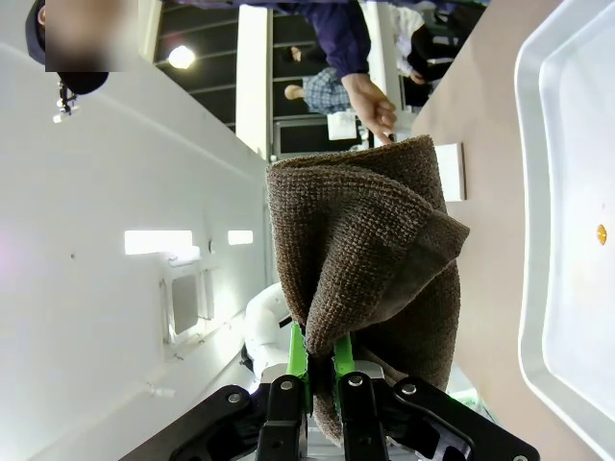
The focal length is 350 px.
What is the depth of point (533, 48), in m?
0.27
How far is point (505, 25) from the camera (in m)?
0.34
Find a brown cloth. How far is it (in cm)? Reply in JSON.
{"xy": [366, 235], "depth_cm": 11.2}
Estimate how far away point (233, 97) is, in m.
5.89
